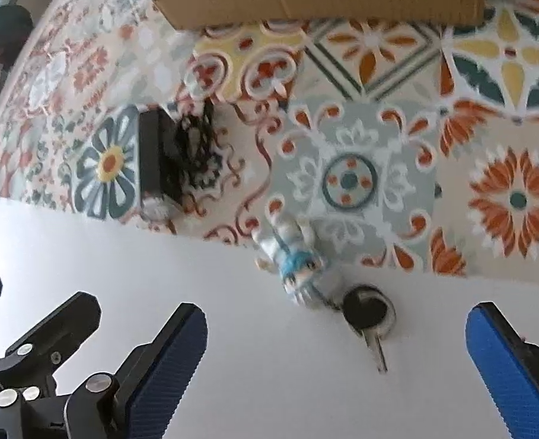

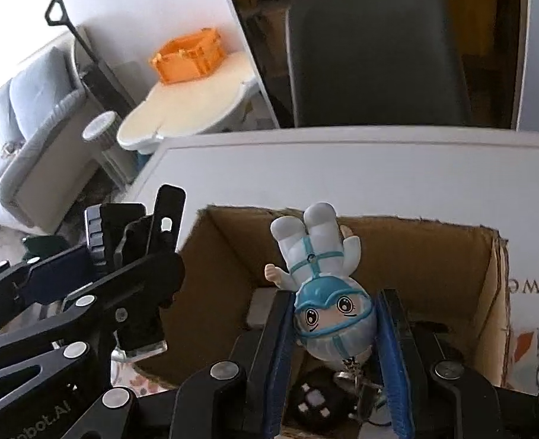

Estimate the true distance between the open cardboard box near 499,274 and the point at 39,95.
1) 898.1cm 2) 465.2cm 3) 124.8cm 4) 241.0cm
4) 241.0cm
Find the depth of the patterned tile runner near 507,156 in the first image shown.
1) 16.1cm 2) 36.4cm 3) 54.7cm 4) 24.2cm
1) 16.1cm
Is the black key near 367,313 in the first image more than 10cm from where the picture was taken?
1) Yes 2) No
1) Yes
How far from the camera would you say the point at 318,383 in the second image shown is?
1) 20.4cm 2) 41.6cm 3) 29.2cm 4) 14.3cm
3) 29.2cm
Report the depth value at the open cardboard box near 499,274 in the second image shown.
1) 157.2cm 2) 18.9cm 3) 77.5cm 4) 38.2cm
2) 18.9cm
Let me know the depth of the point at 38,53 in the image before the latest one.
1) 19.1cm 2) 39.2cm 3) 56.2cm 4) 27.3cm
2) 39.2cm
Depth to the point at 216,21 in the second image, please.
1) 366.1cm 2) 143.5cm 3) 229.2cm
2) 143.5cm
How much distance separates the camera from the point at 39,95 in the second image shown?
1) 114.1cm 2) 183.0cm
2) 183.0cm
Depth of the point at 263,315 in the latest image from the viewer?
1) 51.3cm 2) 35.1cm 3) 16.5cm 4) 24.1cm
2) 35.1cm
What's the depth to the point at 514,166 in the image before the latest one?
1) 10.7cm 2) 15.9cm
2) 15.9cm
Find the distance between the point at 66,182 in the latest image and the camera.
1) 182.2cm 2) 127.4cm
1) 182.2cm
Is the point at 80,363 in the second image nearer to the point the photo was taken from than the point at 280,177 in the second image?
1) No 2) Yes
2) Yes
